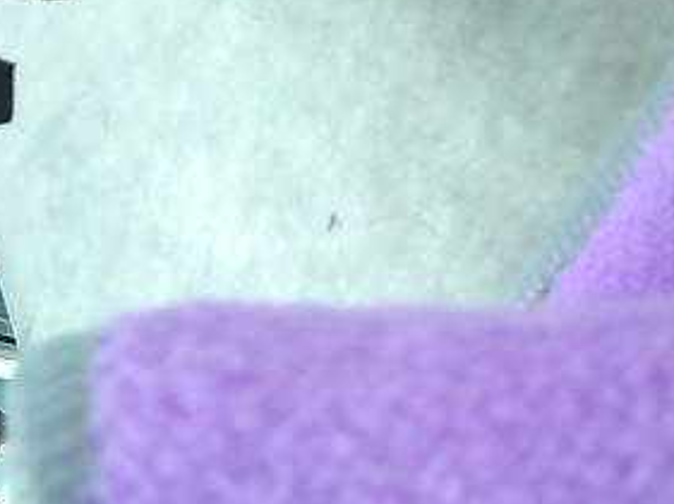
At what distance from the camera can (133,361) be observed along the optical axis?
3.43 inches

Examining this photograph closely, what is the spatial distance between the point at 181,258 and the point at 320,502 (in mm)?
258

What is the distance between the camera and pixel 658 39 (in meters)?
0.19

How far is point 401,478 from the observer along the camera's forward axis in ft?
0.26

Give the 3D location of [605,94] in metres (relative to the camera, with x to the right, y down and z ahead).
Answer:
(0.049, -0.029, 0.198)

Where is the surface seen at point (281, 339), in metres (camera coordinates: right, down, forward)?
(-0.005, 0.007, 0.090)

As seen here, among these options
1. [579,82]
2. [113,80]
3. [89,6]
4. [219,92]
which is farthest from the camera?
[89,6]

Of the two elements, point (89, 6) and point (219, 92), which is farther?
point (89, 6)

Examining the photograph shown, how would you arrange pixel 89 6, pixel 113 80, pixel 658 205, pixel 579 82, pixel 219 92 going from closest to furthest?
1. pixel 658 205
2. pixel 579 82
3. pixel 219 92
4. pixel 113 80
5. pixel 89 6

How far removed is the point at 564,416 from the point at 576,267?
6.5cm

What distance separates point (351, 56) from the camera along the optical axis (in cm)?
27.4

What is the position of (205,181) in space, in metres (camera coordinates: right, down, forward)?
(-0.040, -0.021, 0.330)

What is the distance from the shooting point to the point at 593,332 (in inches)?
3.65

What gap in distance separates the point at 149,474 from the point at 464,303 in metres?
0.14

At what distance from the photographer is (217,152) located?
32.6cm

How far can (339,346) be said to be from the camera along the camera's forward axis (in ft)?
0.29

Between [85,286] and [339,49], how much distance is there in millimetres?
157

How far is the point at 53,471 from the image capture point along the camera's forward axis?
0.08m

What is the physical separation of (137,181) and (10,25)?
210mm

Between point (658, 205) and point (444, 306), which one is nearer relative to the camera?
point (658, 205)

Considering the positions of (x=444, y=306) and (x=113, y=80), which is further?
(x=113, y=80)

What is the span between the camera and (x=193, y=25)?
361mm

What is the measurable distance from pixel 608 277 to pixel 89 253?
0.927 feet
